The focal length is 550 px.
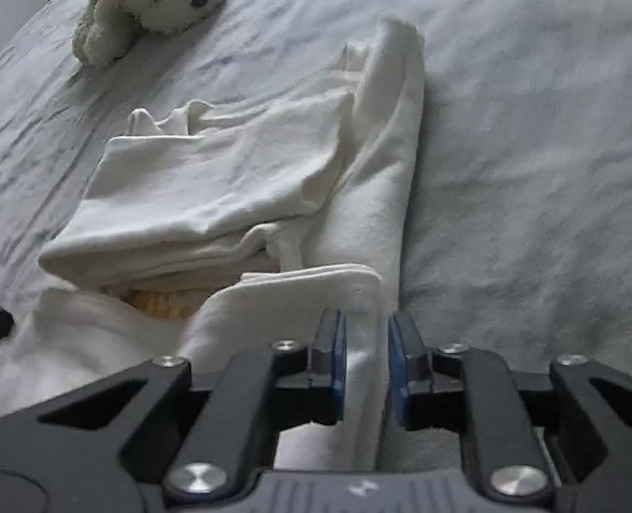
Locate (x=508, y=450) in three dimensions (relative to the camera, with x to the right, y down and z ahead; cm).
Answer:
(2.4, 2.5, 6.3)

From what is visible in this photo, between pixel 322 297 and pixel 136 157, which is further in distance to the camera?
pixel 136 157

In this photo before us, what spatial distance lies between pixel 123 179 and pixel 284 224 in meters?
0.149

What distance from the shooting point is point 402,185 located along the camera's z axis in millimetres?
232

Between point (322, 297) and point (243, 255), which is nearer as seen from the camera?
point (322, 297)

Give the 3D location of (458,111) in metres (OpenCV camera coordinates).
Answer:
(0.073, -0.074, 0.266)

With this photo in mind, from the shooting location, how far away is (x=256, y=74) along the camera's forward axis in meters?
0.399

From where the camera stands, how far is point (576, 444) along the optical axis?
0.225ft

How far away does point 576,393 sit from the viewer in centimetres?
7.3

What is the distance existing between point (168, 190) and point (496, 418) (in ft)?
0.854

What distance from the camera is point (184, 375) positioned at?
8.7 centimetres

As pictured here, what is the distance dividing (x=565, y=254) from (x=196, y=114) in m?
0.293

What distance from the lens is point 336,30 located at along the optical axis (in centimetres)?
38.3

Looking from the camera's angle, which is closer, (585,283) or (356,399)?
(356,399)

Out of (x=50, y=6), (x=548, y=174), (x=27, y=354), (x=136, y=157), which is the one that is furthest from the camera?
(x=50, y=6)

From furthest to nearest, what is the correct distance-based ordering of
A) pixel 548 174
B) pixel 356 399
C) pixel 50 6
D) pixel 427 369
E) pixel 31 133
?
pixel 50 6, pixel 31 133, pixel 548 174, pixel 356 399, pixel 427 369

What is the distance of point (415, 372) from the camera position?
0.099 m

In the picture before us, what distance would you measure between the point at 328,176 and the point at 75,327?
153mm

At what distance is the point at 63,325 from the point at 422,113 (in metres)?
0.223

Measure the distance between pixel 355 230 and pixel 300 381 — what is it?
12.7 cm

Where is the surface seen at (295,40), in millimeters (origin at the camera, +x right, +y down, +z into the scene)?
(-18, -169, 405)

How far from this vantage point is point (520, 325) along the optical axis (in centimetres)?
18.1

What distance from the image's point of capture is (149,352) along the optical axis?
9.84 inches
